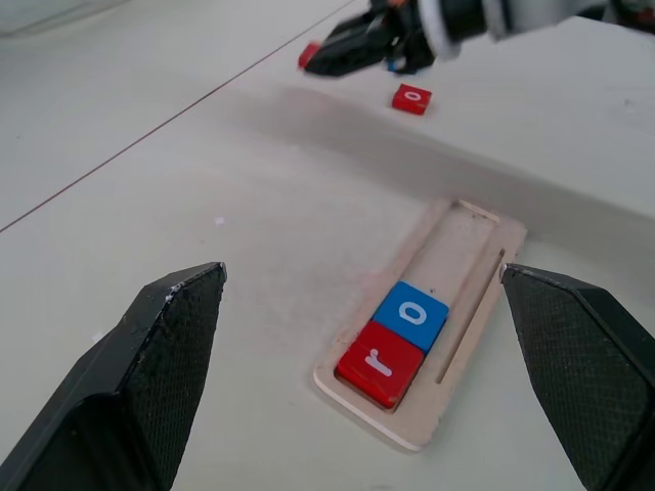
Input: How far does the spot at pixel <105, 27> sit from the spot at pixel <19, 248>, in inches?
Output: About 11.3 inches, straight-line.
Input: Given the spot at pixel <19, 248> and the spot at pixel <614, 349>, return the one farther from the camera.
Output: The spot at pixel <19, 248> is the farther one.
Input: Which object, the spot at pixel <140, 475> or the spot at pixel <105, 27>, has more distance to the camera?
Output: The spot at pixel <105, 27> is deeper.
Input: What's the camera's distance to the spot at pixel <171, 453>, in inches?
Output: Approximately 2.7 inches.
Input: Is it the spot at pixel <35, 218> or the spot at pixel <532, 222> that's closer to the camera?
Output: The spot at pixel <35, 218> is the nearer one.
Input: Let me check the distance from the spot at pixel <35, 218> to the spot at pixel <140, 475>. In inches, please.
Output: Straight line: 8.8 inches.
